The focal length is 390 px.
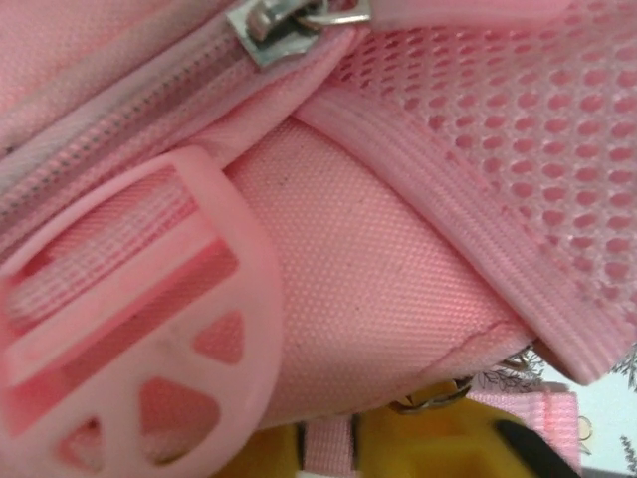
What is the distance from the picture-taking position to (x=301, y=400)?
7.6 centimetres

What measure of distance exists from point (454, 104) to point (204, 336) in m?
0.073

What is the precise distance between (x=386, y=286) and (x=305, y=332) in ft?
0.061

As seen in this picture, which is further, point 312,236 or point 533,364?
point 533,364

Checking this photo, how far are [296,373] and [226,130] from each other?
0.052 m

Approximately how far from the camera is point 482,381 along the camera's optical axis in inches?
4.75

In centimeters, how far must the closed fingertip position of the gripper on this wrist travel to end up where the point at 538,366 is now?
7.5

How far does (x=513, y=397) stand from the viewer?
0.121 metres

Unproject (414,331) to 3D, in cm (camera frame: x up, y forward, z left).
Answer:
(-1.8, 7.6, -1.8)

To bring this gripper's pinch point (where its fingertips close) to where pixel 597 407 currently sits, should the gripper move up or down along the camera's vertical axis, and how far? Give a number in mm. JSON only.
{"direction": "down", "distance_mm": 21}

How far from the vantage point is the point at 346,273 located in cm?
7.8

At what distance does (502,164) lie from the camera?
0.084m

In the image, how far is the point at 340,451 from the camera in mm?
108

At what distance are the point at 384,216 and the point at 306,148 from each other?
0.024m

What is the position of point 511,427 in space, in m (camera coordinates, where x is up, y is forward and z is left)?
(-0.030, 0.062, -0.031)

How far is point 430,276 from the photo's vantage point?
8.0 cm

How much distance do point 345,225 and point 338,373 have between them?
3.0 centimetres

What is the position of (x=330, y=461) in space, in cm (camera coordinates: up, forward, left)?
(-6.2, 10.7, -0.2)

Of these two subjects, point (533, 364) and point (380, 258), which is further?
point (533, 364)

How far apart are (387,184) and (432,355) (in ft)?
0.120

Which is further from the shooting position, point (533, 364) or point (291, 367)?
point (533, 364)

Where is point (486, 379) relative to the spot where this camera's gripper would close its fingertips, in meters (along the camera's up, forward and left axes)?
(-0.010, 0.027, -0.050)

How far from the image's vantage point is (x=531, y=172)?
0.275 feet

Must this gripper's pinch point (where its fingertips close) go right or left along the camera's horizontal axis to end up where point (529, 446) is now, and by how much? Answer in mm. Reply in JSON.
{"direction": "right", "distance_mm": 29}

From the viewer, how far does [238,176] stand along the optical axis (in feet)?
0.285
